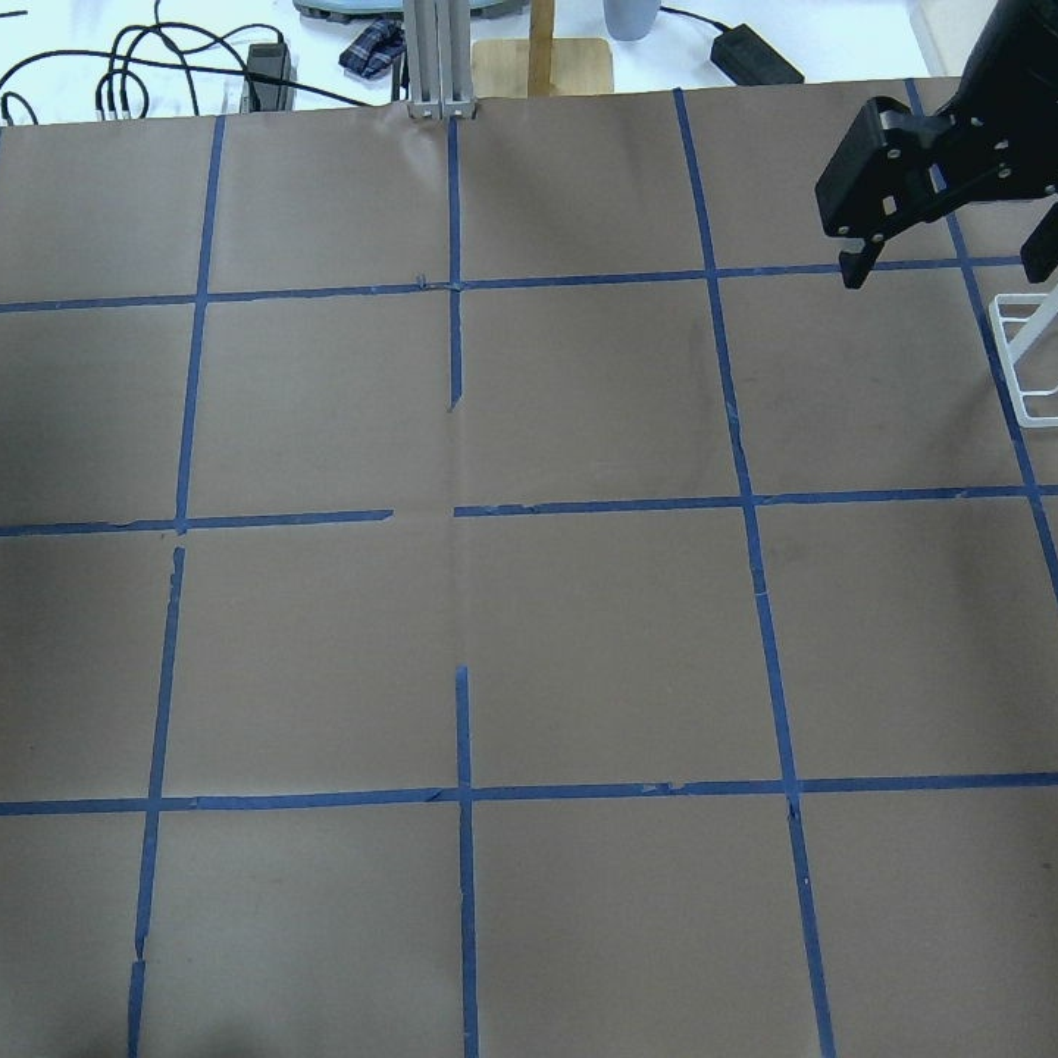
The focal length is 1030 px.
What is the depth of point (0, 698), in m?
0.83
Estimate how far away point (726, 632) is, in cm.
82.4
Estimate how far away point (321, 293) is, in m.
0.99
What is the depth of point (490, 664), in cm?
82.6
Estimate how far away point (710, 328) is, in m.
0.95
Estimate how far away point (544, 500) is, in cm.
88.1
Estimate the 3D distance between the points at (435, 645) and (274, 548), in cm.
16.5
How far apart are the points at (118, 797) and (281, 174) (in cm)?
63.0
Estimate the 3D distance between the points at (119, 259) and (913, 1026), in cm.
94.2
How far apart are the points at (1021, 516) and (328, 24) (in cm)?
94.0
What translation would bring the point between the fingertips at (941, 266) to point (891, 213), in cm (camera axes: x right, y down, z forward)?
-4.9, -1.0, -5.5
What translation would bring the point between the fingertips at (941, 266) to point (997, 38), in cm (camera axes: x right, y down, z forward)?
-4.3, -5.3, -13.0
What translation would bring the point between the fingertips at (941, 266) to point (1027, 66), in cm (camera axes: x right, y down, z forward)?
-3.7, -3.8, -14.0
